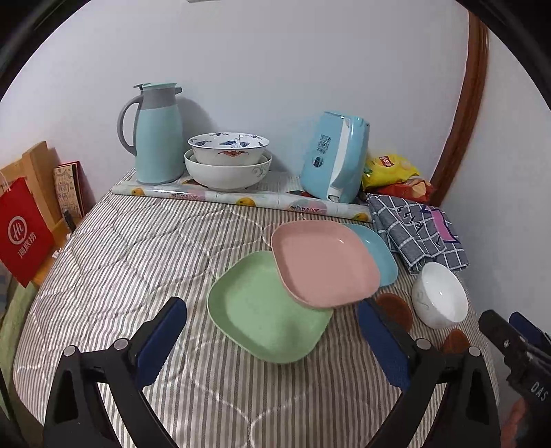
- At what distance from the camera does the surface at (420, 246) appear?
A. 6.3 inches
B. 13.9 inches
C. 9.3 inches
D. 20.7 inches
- B. 13.9 inches
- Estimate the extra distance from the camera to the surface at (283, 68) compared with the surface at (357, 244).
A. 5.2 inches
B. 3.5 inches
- B. 3.5 inches
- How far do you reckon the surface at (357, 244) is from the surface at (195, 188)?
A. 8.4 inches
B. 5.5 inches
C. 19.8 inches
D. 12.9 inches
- D. 12.9 inches
